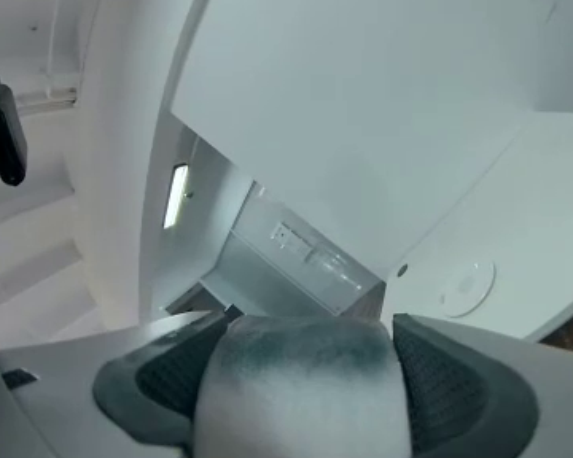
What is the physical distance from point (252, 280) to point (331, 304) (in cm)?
161.2

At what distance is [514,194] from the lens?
0.435m

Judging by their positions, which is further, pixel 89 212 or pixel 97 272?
pixel 97 272

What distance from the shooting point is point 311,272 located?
4.046 m

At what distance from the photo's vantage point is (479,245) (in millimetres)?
479

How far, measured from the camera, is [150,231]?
6.280ft

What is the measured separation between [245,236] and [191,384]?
4288 mm

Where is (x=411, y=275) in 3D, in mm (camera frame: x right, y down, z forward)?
(421, 169, 754)

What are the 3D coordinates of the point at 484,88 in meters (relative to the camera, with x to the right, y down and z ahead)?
(0.628, -0.433, 0.531)

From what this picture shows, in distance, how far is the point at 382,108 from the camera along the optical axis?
72.1 cm

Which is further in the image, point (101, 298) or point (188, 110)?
point (101, 298)

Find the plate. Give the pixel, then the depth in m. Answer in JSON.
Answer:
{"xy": [462, 287], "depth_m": 0.452}

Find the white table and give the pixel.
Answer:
(565,194)

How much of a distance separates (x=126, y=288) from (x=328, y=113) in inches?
118.68

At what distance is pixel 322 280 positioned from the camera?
402.4 centimetres

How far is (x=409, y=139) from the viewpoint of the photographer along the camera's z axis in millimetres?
723

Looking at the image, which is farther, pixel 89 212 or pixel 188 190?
pixel 188 190

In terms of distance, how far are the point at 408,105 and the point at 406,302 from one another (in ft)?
2.113

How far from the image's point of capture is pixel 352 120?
2.585 ft
